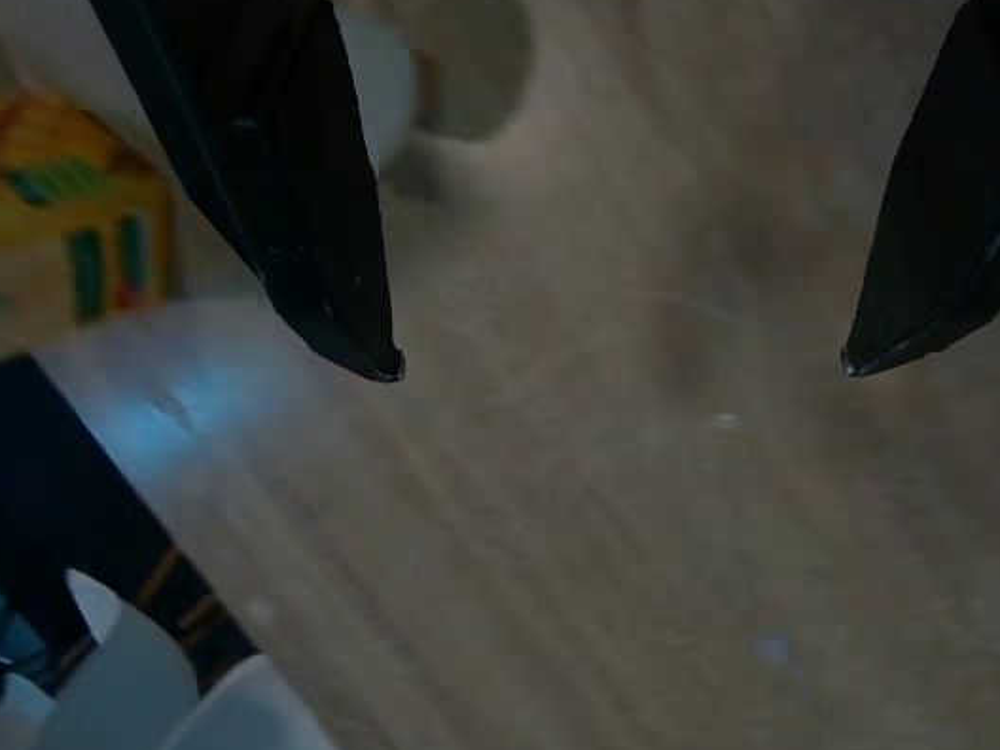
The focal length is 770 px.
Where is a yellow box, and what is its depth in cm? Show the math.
Pixel: (61, 214)
Opposite edges: (63, 101), (63, 334)
Size in pixels = 334 - 101 = 233 px
Physical size ≈ 9.1 cm
Distance = focal length · physical size / size in pixels = 770 · 9.1 / 233 = 30.1 cm
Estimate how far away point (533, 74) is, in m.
0.19
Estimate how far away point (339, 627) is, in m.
0.41
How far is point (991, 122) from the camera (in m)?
0.07
